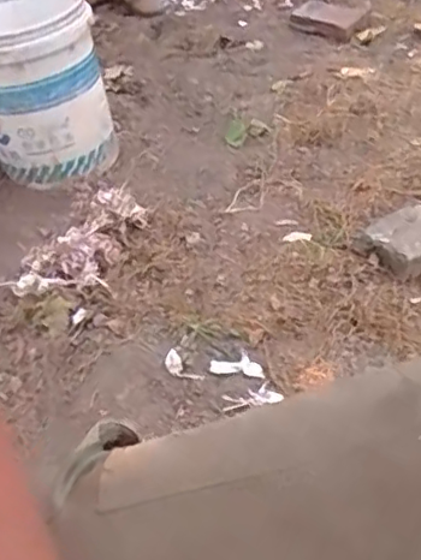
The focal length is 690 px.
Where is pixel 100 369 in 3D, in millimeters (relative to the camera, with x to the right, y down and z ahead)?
(-177, 144, 1141)

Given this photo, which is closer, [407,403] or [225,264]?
[407,403]

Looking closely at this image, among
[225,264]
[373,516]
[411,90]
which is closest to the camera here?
[373,516]

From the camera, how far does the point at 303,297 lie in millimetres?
1208

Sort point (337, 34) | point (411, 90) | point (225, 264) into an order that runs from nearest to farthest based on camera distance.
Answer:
1. point (225, 264)
2. point (411, 90)
3. point (337, 34)

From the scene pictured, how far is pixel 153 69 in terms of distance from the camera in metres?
1.980

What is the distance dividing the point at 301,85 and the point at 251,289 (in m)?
0.799

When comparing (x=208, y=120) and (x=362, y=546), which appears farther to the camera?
(x=208, y=120)

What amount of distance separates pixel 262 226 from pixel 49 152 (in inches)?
19.52

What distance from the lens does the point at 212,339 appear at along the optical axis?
1.164 m

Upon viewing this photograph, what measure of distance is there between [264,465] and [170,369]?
76.2 cm

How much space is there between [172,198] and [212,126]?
31.7 cm

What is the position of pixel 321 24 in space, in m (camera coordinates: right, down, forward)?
(0.342, -0.786, 2.087)

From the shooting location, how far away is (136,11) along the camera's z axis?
249.7 cm

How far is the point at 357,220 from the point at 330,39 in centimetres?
90.2

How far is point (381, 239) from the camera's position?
4.027 feet

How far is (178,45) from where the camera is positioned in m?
2.138

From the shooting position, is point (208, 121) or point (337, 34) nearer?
point (208, 121)

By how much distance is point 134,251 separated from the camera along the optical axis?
137.3cm

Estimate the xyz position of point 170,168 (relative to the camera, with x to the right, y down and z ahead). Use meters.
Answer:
(-0.093, -0.259, 1.612)

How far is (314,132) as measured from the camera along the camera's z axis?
1.602m

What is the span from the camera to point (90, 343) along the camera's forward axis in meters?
1.197

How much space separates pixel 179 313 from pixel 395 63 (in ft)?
3.469
